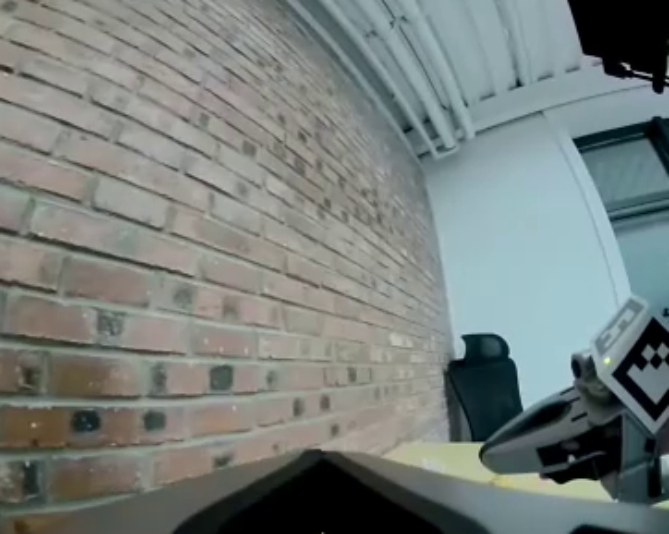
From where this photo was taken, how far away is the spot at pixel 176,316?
0.352 meters
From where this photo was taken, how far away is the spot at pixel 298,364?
0.521 meters
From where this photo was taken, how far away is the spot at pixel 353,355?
0.699 meters
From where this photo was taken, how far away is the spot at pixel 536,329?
1.506 meters
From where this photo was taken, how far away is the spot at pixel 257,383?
0.429 meters
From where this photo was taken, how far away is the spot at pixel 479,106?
2.045 meters
